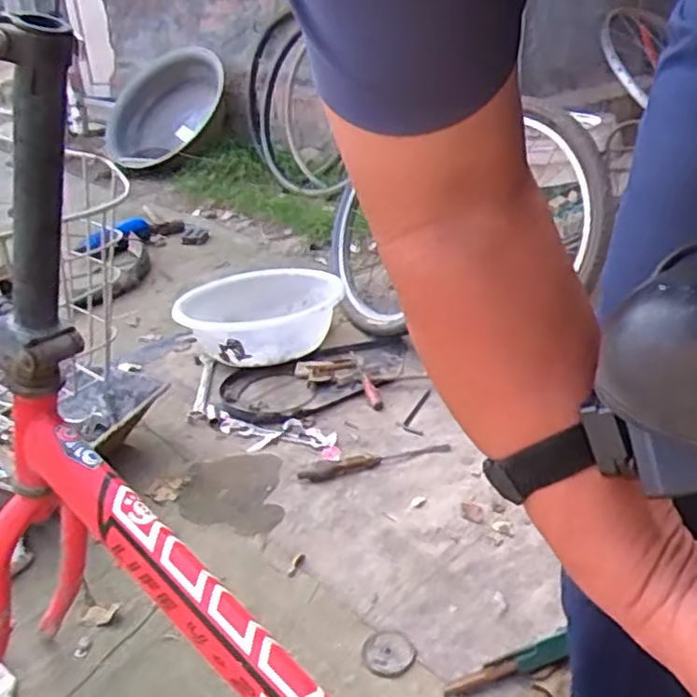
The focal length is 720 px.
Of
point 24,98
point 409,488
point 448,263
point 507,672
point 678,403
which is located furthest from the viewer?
point 409,488

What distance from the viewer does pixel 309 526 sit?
1002 millimetres

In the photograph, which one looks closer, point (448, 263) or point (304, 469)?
point (448, 263)

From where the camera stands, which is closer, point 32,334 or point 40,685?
point 32,334

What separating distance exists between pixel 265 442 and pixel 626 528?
2.821ft

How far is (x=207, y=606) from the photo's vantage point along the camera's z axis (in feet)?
1.66

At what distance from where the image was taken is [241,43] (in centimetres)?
247.2

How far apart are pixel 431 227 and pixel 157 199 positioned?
1.95 metres

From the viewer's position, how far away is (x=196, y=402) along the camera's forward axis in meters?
1.26

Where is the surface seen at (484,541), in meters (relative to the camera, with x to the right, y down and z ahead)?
(0.174, 0.247, 0.924)

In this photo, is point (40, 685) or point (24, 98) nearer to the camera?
point (24, 98)

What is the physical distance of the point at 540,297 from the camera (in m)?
0.33

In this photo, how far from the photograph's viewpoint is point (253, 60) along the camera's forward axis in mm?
2443

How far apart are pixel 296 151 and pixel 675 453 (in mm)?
2179

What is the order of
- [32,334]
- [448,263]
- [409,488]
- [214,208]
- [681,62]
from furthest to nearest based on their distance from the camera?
[214,208], [409,488], [32,334], [681,62], [448,263]

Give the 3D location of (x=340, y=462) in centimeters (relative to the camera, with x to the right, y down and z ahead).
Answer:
(-1.2, 17.6, 110.5)

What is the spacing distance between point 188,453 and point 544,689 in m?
0.63

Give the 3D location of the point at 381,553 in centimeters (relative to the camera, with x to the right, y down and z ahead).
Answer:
(4.3, 26.8, 94.2)

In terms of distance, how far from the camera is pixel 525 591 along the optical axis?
861mm

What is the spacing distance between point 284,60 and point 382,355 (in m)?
1.46

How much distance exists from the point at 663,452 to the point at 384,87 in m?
0.19

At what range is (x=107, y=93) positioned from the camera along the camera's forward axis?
7.824 feet

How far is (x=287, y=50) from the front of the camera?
242.1 cm
